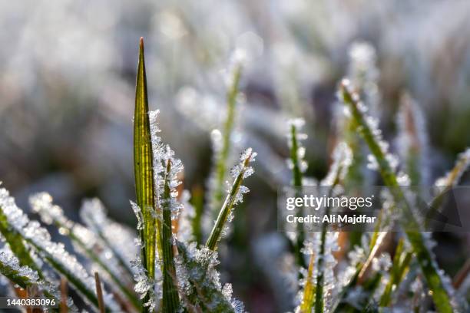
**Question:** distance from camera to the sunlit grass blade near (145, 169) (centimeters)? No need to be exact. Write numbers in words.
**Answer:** thirteen centimetres

